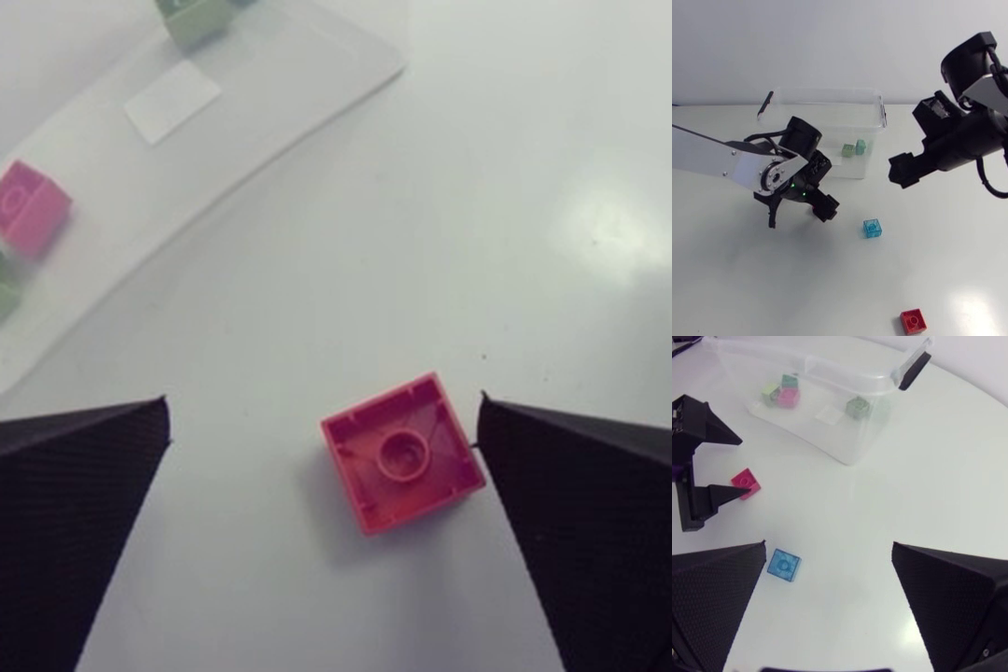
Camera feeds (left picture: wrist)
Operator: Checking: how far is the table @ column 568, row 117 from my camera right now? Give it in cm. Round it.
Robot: Approx. 17cm
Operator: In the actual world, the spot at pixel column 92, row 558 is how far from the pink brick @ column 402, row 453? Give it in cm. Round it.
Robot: Approx. 8cm
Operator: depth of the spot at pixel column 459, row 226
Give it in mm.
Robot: Approx. 160mm
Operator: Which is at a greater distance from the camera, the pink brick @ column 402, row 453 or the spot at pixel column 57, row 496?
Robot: The pink brick @ column 402, row 453
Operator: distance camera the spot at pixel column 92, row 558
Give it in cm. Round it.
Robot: Approx. 7cm
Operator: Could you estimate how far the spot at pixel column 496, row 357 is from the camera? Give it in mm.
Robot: Approx. 146mm
